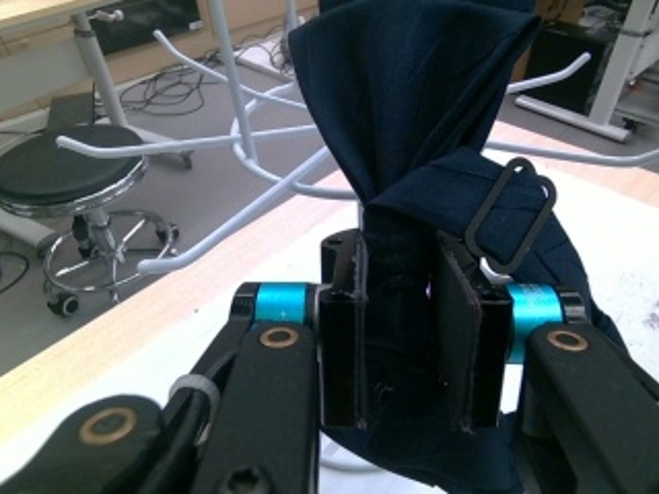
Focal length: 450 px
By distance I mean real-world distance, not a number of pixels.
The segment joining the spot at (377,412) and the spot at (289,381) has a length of 42 mm.
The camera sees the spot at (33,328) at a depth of 1209 mm.
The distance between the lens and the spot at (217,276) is 427 mm.
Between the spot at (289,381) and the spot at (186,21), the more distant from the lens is the spot at (186,21).
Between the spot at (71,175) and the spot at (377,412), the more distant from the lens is the spot at (71,175).
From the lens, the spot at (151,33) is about 2391 mm away.
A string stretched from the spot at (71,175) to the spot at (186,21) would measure 1898 mm.
